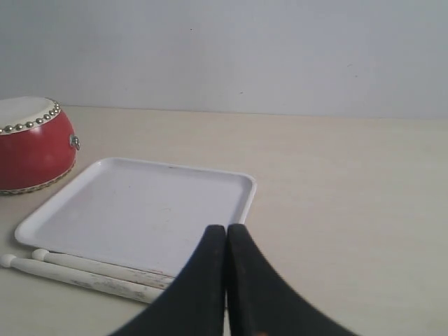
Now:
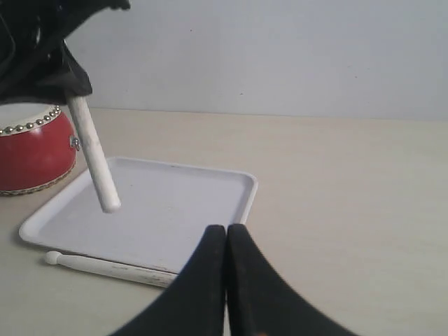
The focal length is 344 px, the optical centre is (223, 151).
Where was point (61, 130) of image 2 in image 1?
[61, 129]
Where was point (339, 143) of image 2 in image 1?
[340, 146]
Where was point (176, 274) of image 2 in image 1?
[173, 277]
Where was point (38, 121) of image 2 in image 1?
[37, 120]
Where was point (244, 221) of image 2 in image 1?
[243, 222]
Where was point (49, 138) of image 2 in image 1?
[48, 137]
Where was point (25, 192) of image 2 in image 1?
[25, 191]
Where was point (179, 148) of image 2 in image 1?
[179, 148]
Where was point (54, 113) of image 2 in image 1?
[54, 111]
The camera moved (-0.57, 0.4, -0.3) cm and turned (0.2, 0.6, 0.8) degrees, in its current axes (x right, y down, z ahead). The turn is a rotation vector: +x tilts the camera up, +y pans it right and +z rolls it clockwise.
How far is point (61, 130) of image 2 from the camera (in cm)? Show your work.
Same point in image 1: (61, 129)
Lens distortion: small
Without the rotation = (61, 129) rotated by (-0.2, -0.6, -0.8) degrees = (56, 132)
Shift in x = 56 − 61 = -5 px, too small to triangulate
Depth by eye ≈ 48.1 cm
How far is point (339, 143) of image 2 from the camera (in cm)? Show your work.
Same point in image 1: (340, 146)
Lens distortion: small
Without the rotation = (340, 146) rotated by (-0.2, -0.6, -0.8) degrees = (336, 146)
Shift in x = 336 − 339 = -3 px, too small to triangulate
Depth by eye ≈ 57.2 cm
